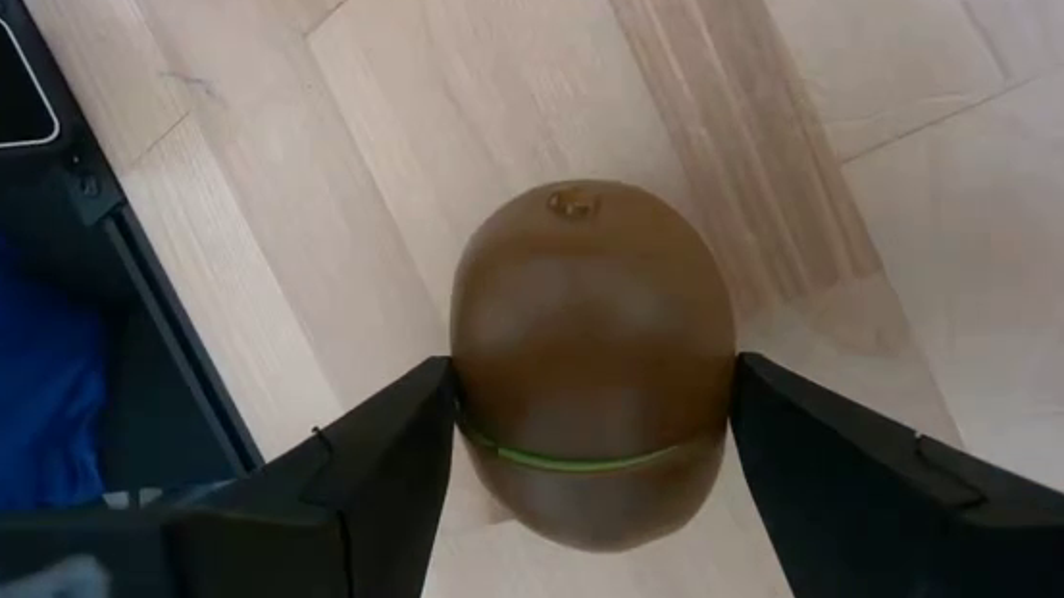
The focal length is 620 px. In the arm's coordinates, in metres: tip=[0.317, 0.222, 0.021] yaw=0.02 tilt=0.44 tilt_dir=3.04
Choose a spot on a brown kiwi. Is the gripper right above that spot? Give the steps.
Brown kiwi: at (591, 368)
Going straight down, the gripper lands at: (592, 380)
Gap right in the picture ≈ 0.004 m
Gap up in the picture ≈ 0.009 m
Picture right, in the arm's axes = (cos(yaw), sin(yaw)) = (cos(0.02), sin(0.02)) = (1.000, 0.020)
Picture up, in the arm's axes = (-sin(yaw), cos(yaw)) = (-0.020, 1.000)
Move = gap right × picture right + gap up × picture up = 0.004 × (1.000, 0.020) + 0.009 × (-0.020, 1.000) = (0.004, 0.009) m
Target = tip + move = (0.317, 0.222) + (0.004, 0.009) = (0.321, 0.231) m
Distance to move = √(0.004² + 0.009²) = 0.010 m
Lined up (within 0.02 m)? 0.010 < 0.02, so yes
